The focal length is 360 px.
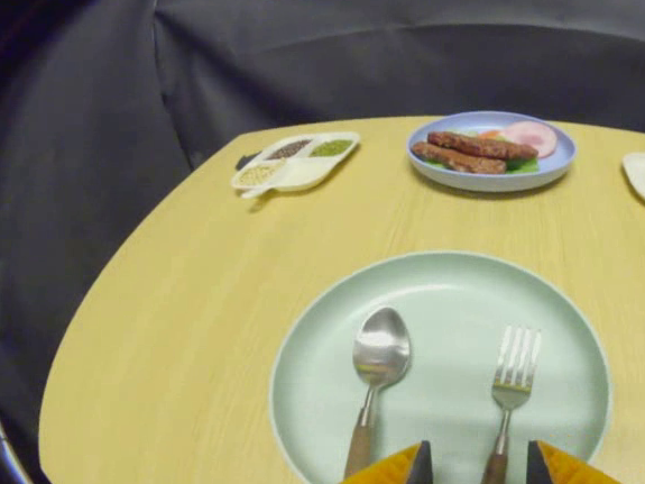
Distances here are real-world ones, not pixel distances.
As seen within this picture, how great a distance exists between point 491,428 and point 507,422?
0.42 inches

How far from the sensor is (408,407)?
19.4 centimetres

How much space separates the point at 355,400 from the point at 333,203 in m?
0.264

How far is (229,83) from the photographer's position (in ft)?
2.552

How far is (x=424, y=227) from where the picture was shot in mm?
337

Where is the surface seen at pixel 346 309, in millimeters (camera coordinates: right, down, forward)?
(16, 56, 262)

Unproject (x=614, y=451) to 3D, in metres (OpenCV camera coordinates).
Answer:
(0.149, 0.137, 0.118)

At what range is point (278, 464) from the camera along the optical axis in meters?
0.195

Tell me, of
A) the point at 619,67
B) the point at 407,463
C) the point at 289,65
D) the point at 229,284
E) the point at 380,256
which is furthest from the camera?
the point at 289,65

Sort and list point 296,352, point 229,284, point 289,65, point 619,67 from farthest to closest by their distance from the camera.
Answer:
point 289,65, point 619,67, point 229,284, point 296,352

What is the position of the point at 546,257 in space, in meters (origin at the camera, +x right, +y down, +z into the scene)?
(0.185, 0.012, 0.259)

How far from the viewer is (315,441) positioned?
190 mm

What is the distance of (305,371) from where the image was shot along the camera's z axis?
0.233 metres

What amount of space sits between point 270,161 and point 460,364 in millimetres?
438

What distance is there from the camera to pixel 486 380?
0.620 ft

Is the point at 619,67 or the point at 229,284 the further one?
the point at 619,67

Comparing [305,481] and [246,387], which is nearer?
[305,481]

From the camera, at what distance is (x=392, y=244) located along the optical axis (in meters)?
0.331

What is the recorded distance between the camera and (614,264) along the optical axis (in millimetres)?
227

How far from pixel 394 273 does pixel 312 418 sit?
0.439ft

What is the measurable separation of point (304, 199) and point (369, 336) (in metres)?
0.254

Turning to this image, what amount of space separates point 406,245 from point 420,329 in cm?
11.0

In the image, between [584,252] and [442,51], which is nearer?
[584,252]
